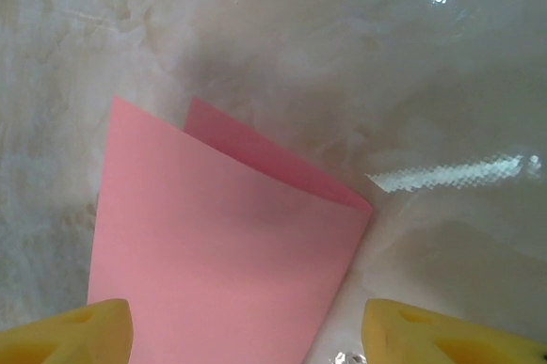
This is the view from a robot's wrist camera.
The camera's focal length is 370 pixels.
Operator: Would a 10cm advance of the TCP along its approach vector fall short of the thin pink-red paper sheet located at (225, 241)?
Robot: Nope.
